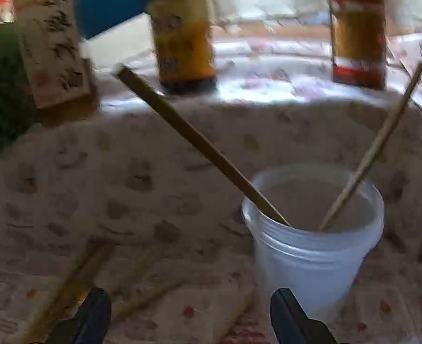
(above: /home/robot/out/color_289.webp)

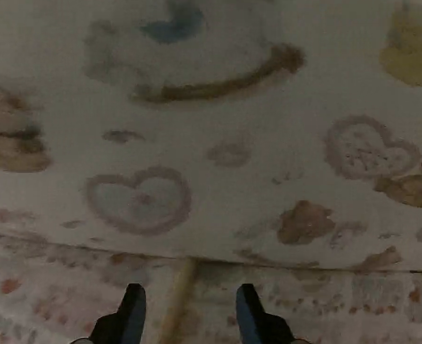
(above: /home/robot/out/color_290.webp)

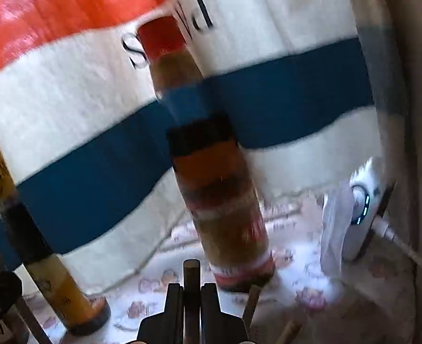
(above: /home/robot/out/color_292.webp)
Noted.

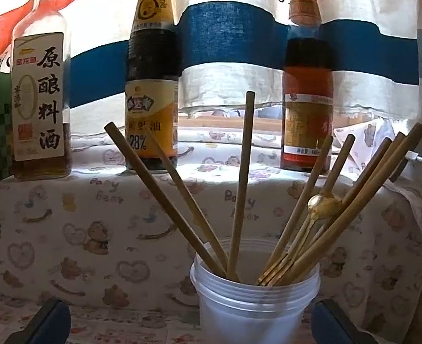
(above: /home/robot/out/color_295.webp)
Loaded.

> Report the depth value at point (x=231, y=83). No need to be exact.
From the viewpoint of this photo, point (x=231, y=83) is 0.26m away.
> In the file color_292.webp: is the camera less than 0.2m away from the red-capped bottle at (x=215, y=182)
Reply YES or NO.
NO.
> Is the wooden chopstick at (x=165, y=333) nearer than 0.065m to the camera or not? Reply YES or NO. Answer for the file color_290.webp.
NO.
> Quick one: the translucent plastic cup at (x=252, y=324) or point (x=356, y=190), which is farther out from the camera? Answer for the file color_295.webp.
Of point (x=356, y=190) and the translucent plastic cup at (x=252, y=324), the one farther from the camera is point (x=356, y=190).
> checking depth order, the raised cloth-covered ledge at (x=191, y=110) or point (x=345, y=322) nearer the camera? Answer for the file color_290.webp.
Of the raised cloth-covered ledge at (x=191, y=110) and point (x=345, y=322), the shallower in depth is the raised cloth-covered ledge at (x=191, y=110).
